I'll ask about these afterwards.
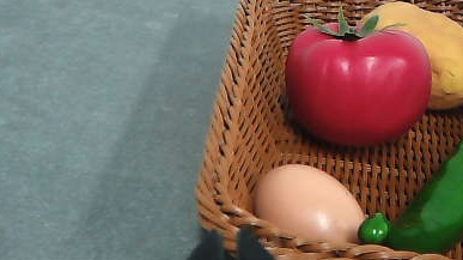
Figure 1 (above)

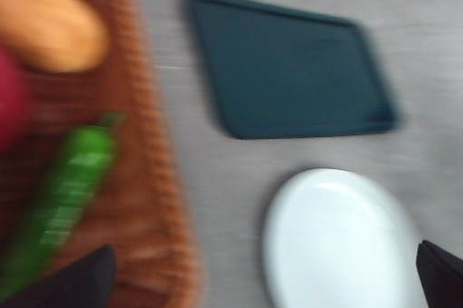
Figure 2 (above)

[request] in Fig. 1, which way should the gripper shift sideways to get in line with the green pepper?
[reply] right
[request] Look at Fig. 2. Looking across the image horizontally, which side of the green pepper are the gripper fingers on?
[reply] right
